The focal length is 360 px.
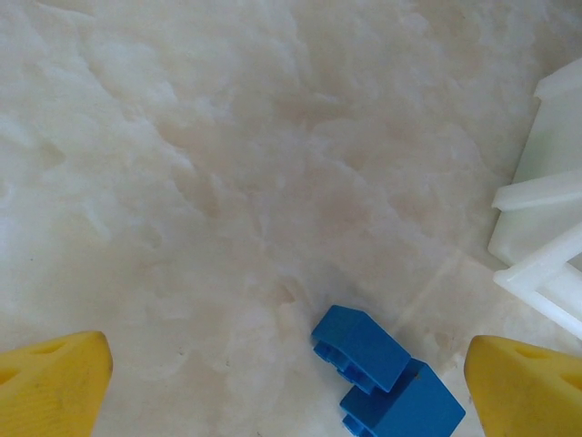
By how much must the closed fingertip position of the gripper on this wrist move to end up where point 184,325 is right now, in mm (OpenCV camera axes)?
(-46, 12, 66)

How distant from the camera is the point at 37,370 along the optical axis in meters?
0.07

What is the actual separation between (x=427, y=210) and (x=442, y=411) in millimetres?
104

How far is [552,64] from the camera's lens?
256mm

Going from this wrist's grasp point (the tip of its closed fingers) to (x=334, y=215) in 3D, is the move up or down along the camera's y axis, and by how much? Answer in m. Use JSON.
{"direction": "up", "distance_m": 0.038}

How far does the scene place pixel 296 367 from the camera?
17.3 centimetres

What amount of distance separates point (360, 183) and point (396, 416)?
113 mm

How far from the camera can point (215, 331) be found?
0.16 metres

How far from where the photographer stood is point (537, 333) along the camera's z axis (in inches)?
8.68

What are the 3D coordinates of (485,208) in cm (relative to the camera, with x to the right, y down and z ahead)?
(12.4, -0.8, 22.0)

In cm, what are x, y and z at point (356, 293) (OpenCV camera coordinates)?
(3.8, 3.8, 18.7)

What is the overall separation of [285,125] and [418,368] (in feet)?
0.44

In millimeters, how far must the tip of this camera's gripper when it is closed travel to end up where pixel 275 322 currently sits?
80

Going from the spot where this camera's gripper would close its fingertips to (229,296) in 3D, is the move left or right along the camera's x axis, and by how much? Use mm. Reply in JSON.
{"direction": "left", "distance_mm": 27}

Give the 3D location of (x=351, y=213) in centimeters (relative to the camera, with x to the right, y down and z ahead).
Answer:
(3.6, -0.4, 19.2)

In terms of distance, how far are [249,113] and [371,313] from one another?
12.2 centimetres

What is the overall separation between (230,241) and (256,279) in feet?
0.07

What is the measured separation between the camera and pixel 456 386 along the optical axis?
19.8 cm

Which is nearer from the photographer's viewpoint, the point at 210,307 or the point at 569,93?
the point at 210,307

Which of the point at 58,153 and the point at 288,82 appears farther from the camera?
the point at 288,82

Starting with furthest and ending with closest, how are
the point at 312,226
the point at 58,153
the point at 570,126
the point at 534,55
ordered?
the point at 534,55 → the point at 570,126 → the point at 312,226 → the point at 58,153

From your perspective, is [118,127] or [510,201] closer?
[118,127]

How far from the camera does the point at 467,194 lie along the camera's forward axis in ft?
0.71

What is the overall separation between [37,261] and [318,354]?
5.10 inches

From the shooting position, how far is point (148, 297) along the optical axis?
0.16m

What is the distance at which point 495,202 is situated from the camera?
21.7cm

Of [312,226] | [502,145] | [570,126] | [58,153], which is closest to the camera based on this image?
[58,153]
